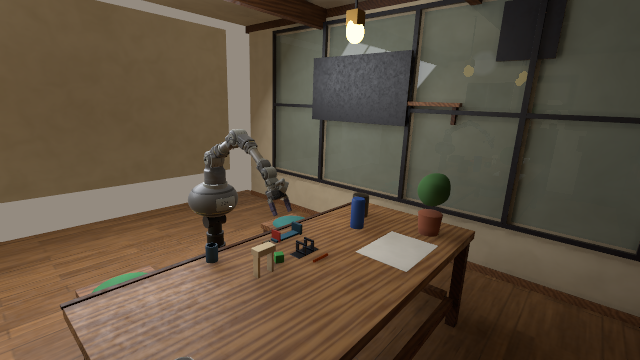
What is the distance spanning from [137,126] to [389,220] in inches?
219.22

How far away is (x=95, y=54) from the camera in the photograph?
5353 millimetres

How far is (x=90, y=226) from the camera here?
408.4 centimetres

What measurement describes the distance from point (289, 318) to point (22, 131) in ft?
19.172

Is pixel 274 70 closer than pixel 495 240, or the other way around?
pixel 495 240

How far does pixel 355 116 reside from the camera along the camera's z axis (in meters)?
3.901

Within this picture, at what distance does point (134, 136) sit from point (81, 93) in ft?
3.506

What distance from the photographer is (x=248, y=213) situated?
4778 millimetres

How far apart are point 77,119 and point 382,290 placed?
6.033 meters

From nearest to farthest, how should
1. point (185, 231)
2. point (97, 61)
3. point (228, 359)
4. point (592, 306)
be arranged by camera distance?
point (228, 359) → point (592, 306) → point (185, 231) → point (97, 61)

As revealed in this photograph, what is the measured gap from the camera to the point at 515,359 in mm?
2160

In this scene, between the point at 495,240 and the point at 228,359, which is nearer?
the point at 228,359

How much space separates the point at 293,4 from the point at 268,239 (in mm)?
2901

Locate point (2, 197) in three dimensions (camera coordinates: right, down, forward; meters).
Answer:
(-4.865, 0.268, 4.809)

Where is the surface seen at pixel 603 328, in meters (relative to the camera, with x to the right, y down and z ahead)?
(2.265, 1.186, 2.507)

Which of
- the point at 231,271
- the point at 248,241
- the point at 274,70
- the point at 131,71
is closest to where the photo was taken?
the point at 231,271

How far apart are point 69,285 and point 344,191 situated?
10.170 ft

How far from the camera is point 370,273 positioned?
169.2 centimetres

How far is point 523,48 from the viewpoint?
2737mm

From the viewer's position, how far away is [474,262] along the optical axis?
3.331 meters

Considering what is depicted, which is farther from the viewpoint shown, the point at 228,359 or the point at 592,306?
the point at 592,306

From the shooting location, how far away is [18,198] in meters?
4.949

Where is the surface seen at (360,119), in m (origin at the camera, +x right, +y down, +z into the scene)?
(0.498, -0.744, 3.860)
